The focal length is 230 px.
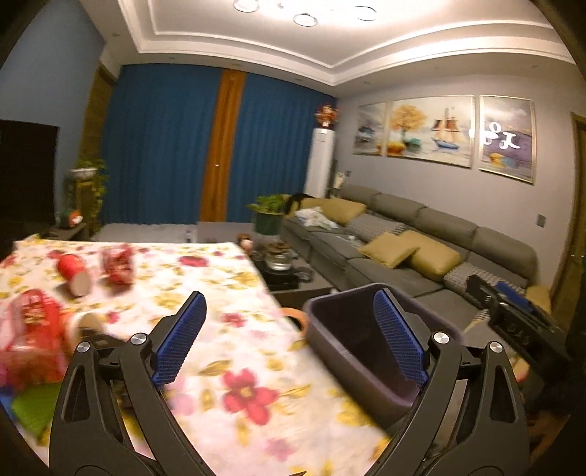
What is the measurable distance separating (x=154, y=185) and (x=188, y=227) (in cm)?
79.0

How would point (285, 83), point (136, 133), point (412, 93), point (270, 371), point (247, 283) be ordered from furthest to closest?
1. point (285, 83)
2. point (136, 133)
3. point (412, 93)
4. point (247, 283)
5. point (270, 371)

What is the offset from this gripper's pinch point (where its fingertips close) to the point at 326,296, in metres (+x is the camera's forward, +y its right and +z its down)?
(0.210, 0.056, 0.064)

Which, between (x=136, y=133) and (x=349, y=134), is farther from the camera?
(x=349, y=134)

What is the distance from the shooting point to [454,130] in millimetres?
1617

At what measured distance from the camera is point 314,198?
10.231ft

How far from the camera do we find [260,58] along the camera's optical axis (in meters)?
2.334

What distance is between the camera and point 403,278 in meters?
1.407

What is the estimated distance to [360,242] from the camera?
2.152m

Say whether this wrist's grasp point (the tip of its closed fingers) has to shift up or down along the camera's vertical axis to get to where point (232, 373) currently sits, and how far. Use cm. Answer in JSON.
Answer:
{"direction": "down", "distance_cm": 13.8}

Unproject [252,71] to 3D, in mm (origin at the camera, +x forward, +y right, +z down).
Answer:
(2629, -568, -2397)

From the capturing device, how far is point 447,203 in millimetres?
1788

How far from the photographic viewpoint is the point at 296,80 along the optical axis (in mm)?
2875

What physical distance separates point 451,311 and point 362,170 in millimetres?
2355

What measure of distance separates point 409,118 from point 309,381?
2811mm

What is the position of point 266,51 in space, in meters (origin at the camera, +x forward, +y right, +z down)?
(2.260, -0.321, -2.457)

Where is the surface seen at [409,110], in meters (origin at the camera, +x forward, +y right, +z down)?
(2.097, 1.419, -1.476)

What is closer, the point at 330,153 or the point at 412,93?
the point at 412,93

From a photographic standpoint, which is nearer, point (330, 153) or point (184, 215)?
point (184, 215)

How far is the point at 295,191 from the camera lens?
3552 mm

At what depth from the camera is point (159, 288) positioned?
1.193 ft

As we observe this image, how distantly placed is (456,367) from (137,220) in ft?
11.310

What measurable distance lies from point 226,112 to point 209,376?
3294 millimetres

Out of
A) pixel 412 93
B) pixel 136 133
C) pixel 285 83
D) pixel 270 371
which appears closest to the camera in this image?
pixel 270 371

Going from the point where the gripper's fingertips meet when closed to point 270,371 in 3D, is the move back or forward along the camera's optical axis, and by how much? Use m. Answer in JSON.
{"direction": "forward", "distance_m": 0.115}

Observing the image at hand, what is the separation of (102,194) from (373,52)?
11.234 feet

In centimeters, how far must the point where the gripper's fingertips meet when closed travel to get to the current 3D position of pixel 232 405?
17.5
